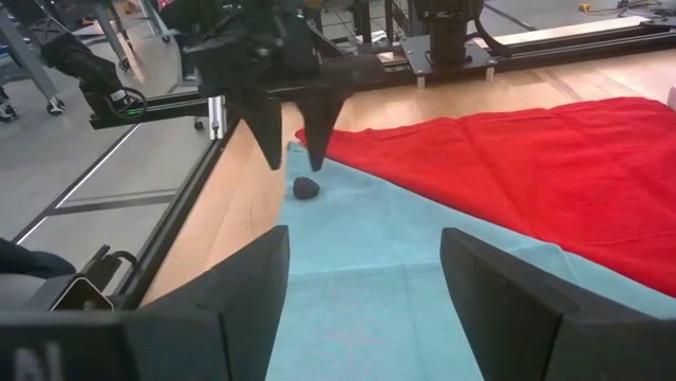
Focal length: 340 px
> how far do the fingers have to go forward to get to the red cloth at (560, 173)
Roughly 21.7 centimetres ahead of the tips.
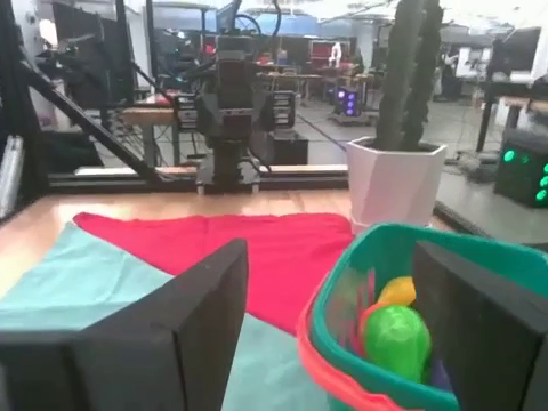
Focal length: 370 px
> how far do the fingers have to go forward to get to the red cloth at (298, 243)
Roughly 38.3 centimetres ahead of the tips.
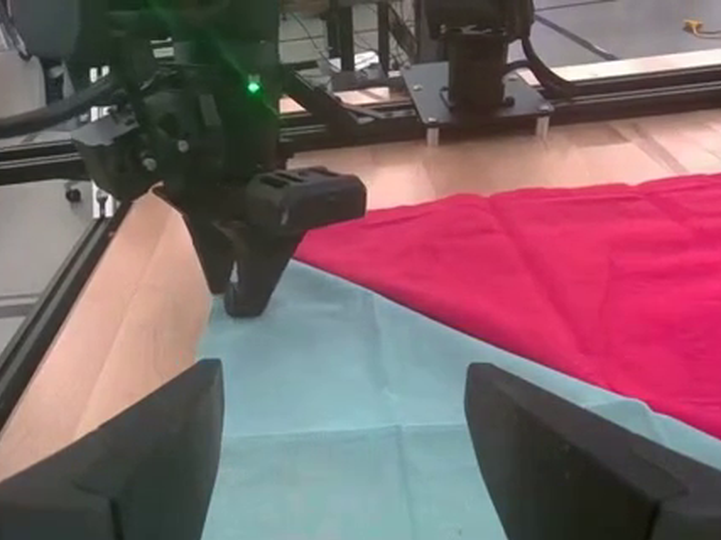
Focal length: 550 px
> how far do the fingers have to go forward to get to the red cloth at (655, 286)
Roughly 21.6 centimetres ahead of the tips.
